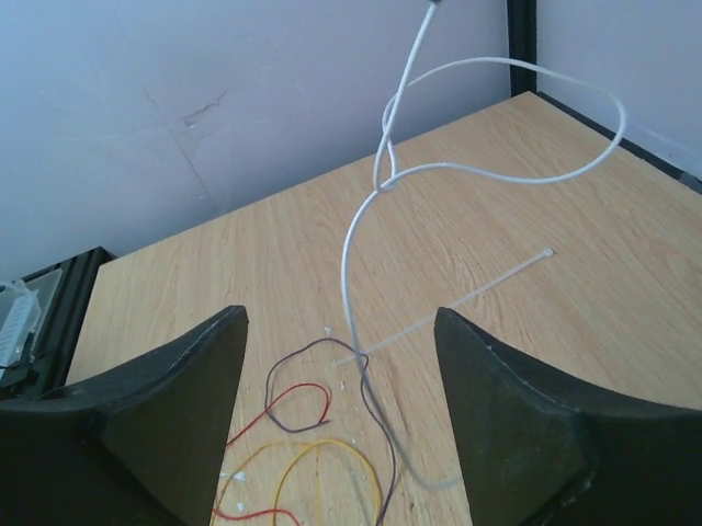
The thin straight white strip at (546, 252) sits 42.3 cm from the camera.
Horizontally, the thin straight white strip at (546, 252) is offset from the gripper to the right.
